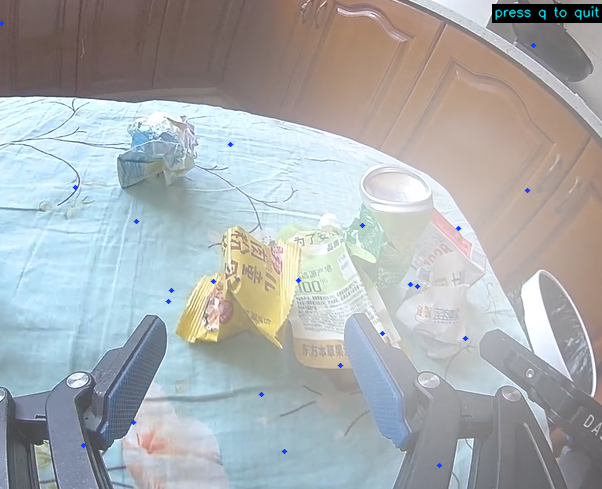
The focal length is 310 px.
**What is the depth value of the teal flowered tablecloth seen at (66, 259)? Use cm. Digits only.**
14.7

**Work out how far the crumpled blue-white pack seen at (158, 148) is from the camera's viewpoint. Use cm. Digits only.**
18.2

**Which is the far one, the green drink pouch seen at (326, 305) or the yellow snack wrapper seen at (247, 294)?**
green drink pouch

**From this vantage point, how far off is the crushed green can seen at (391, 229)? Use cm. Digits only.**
18.0

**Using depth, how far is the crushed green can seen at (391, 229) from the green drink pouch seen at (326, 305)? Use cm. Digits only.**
5.9

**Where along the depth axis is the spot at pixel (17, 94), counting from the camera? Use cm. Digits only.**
72.7

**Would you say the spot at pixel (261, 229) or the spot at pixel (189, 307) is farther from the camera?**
spot at pixel (261, 229)

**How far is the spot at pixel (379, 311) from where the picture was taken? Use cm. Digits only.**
19.0

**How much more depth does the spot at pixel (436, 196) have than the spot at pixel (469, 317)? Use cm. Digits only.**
12.8

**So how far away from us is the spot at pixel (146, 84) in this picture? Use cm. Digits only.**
112.7

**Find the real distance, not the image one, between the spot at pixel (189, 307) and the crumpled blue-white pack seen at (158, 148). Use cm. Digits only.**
10.5

